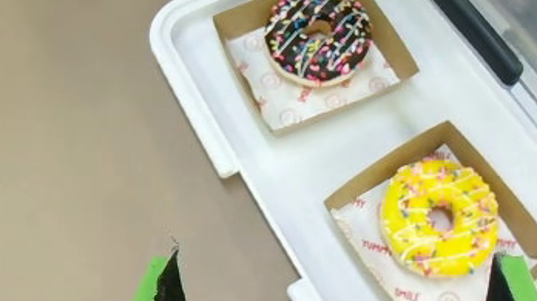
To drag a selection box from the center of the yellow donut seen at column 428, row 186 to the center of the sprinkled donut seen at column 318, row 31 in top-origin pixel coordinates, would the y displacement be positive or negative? negative
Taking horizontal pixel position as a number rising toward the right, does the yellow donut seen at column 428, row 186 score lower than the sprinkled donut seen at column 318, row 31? no
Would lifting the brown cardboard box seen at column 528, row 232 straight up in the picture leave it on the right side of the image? yes
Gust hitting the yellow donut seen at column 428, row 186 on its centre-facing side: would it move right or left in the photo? right
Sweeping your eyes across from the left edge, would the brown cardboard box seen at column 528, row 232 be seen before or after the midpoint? after
